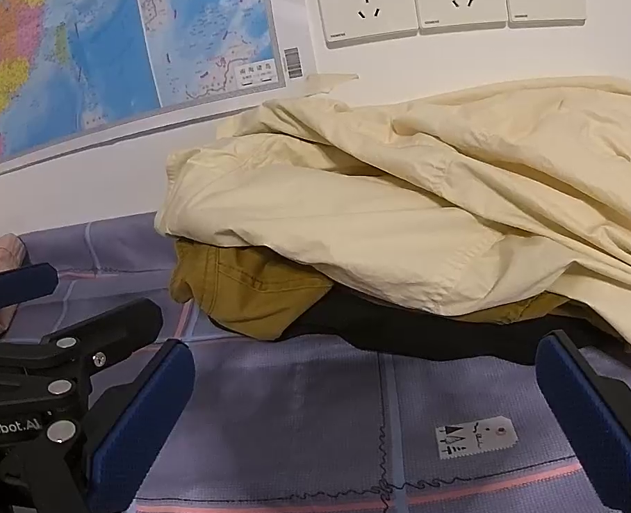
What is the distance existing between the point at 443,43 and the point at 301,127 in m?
0.157

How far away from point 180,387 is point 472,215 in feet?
0.682

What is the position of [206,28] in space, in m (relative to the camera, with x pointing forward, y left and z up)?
(0.366, 0.111, 0.218)

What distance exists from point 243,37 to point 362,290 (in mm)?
269

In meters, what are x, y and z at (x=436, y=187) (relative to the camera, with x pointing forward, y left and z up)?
(0.267, -0.078, 0.044)

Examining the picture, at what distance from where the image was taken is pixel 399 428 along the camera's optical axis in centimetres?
25.5

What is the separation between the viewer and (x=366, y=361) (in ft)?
1.014

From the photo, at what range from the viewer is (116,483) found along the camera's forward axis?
0.230 ft

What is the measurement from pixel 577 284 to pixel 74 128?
51.5 cm

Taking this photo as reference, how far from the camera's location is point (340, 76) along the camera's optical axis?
1.232ft

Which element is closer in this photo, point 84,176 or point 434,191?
point 434,191

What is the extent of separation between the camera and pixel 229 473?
25.1 cm

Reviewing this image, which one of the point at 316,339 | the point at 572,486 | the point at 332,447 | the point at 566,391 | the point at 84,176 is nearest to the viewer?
the point at 566,391

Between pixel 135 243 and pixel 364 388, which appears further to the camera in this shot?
pixel 135 243

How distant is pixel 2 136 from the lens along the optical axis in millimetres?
440

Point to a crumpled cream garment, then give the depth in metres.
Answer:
[471,215], 0.254 metres

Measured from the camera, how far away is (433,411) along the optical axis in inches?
10.26

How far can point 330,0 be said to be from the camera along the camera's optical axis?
0.342 meters
